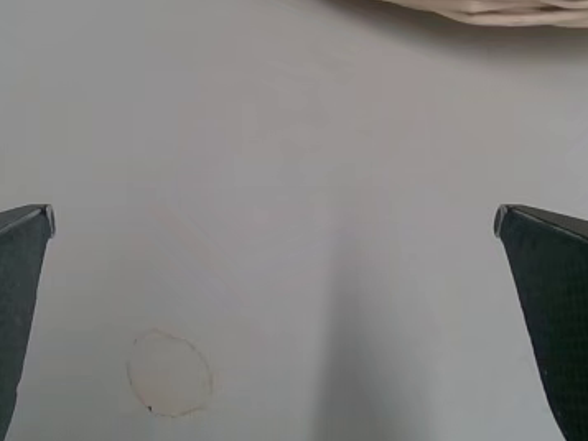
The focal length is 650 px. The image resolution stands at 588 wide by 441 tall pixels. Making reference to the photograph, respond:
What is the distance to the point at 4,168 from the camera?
15.9 cm

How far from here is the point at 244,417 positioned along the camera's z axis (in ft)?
0.420

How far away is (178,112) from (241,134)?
0.063 feet

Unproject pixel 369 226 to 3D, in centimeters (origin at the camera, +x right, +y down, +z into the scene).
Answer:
(1.9, 0.1, 16.6)

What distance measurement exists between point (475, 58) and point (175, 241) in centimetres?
12.6

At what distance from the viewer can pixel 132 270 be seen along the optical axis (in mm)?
144

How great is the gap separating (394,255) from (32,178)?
92 millimetres

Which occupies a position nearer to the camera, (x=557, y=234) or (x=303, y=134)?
(x=557, y=234)

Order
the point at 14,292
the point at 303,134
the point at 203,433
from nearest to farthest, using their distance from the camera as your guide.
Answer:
1. the point at 14,292
2. the point at 203,433
3. the point at 303,134

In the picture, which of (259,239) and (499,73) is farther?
(499,73)

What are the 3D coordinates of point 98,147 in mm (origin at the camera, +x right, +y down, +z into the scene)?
(-52, -20, 169)

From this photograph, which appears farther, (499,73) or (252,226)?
(499,73)

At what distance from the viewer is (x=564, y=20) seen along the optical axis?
0.703 ft

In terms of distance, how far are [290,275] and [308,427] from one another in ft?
0.118

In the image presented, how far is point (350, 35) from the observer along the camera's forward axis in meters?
0.219

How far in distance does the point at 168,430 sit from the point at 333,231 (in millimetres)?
64

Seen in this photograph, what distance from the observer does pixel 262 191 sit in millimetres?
168

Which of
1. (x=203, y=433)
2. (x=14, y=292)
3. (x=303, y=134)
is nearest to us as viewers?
(x=14, y=292)

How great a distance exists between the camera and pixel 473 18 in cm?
20.8

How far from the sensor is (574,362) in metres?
0.084

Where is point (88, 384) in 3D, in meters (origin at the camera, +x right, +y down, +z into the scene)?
(-0.039, 0.031, 0.124)

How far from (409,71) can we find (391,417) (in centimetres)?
11.7

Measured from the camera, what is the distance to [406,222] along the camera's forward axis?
0.168m
